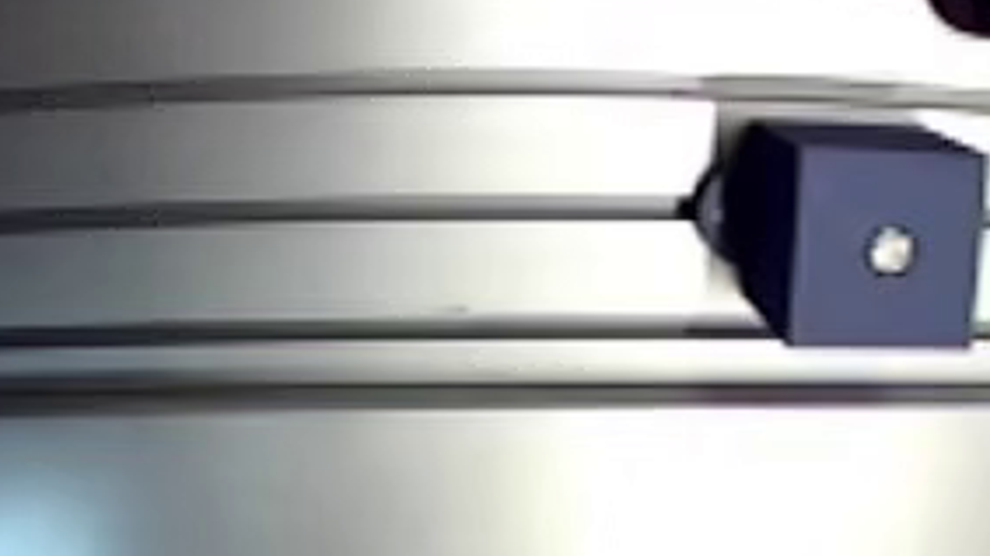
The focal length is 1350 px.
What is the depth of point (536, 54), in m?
0.503
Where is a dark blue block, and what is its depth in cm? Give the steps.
Location: (848, 236)
Edge pixels: (851, 127), (851, 344)
Apparent size = 344 - 127 = 217 px
Real size ≈ 7.9 cm
Distance from the camera = focal length · real size / apparent size = 1350 · 7.9 / 217 = 49.1 cm
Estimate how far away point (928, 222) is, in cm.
45.9
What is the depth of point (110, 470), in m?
0.551
